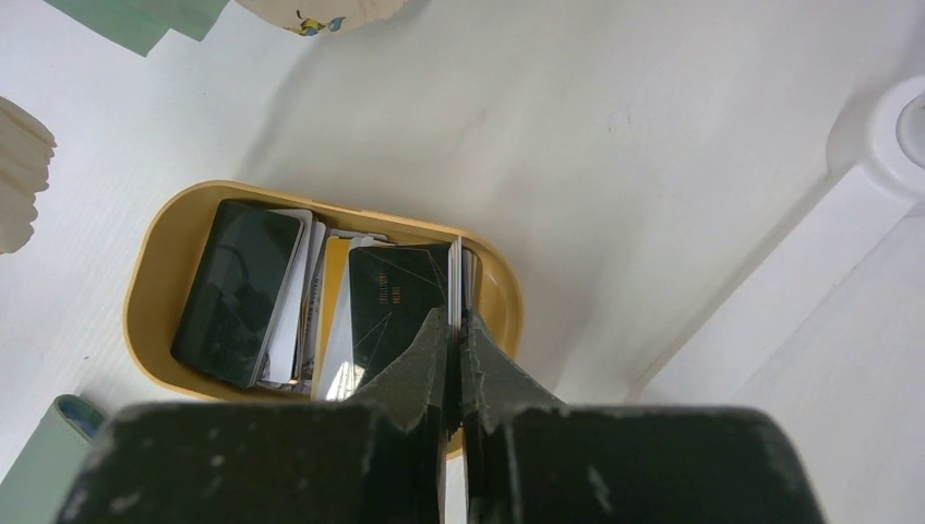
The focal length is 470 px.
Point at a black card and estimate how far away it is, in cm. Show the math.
Position in the image: (226, 319)
Endpoints: (210, 375), (261, 209)
Apparent size = √((261 - 210)² + (375 - 209)²) = 174 px
True size ≈ 8.6 cm
Depth = focal length · true size / apparent size = 470 · 8.6 / 174 = 23.2 cm
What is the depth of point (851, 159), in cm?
21.1
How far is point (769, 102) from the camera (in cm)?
23.7
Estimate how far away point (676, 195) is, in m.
0.237
